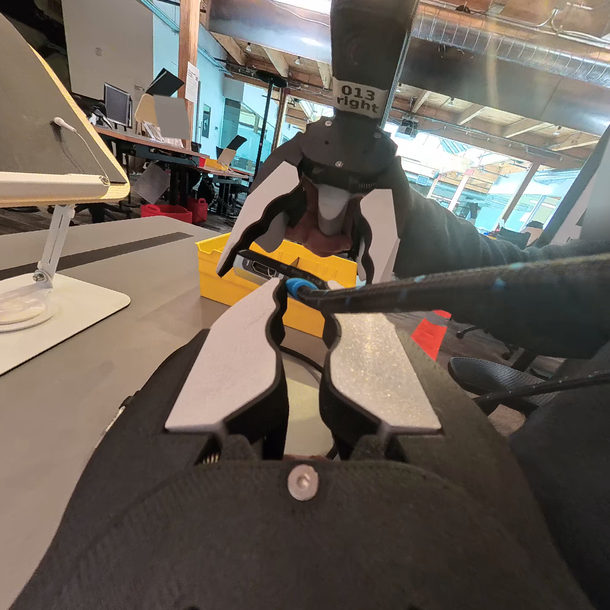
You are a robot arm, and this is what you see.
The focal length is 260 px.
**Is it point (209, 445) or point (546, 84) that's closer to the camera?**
Point (209, 445)

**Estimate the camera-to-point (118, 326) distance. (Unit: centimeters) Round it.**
36 cm

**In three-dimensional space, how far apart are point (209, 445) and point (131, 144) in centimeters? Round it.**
276 cm

